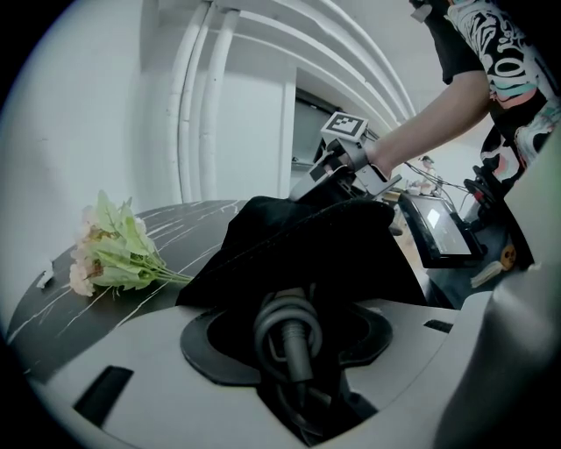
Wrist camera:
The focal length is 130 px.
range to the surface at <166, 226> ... 259 millimeters
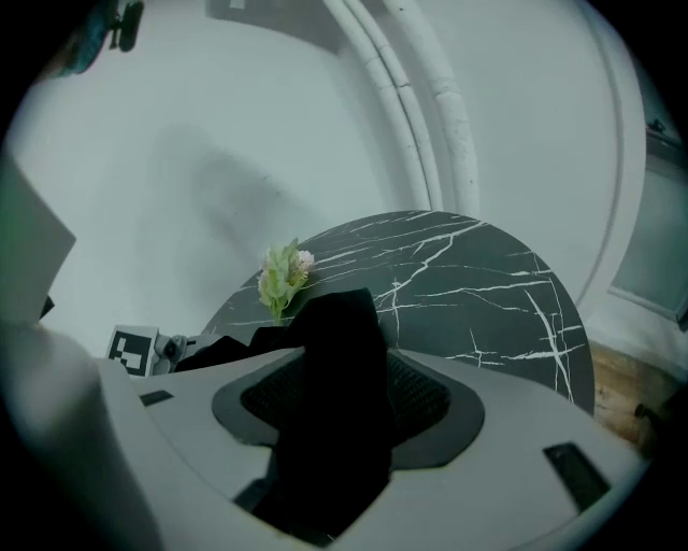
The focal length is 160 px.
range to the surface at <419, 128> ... 403 millimeters
